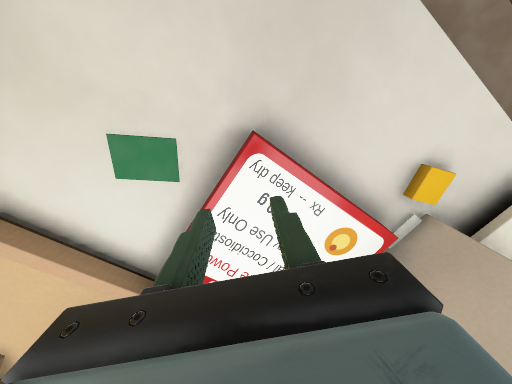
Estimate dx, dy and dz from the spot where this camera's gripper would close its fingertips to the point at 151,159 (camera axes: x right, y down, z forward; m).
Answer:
(-0.152, -0.068, 0.143)

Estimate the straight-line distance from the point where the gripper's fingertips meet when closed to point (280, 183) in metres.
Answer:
0.131

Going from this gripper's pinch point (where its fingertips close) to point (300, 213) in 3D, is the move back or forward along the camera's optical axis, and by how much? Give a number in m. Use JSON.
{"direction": "forward", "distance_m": 0.140}

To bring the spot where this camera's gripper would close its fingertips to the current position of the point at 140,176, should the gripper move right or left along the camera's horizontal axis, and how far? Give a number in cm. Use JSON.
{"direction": "left", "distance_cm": 17.4}

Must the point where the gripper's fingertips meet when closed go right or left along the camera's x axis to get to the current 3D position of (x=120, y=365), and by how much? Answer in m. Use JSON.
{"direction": "left", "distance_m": 0.021}

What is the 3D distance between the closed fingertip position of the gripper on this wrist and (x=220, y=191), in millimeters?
126

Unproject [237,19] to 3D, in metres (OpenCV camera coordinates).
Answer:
(-0.023, -0.215, 0.236)

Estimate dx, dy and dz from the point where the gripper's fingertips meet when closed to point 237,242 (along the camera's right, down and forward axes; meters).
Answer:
(-0.019, 0.064, 0.154)

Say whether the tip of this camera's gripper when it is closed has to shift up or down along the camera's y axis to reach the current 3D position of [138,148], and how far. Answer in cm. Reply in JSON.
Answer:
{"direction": "up", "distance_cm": 8.3}

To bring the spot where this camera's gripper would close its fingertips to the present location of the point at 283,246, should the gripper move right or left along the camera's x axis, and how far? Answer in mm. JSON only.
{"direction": "right", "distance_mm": 25}

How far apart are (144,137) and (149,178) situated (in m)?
0.064

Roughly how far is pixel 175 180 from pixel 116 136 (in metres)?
0.102

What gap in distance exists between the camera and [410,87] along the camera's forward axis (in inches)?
10.91

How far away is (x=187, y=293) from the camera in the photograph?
6.1cm

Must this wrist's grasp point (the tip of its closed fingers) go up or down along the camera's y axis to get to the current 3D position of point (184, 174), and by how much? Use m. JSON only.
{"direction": "up", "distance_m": 0.046}

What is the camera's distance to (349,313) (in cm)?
4.7

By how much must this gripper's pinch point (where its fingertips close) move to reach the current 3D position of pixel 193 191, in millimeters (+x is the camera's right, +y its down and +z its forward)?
(-95, -18, 169)

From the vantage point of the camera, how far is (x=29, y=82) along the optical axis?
25.0 cm

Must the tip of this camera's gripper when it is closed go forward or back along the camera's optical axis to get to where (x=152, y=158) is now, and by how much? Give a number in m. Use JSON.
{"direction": "forward", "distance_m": 0.143}

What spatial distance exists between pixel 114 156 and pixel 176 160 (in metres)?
0.092
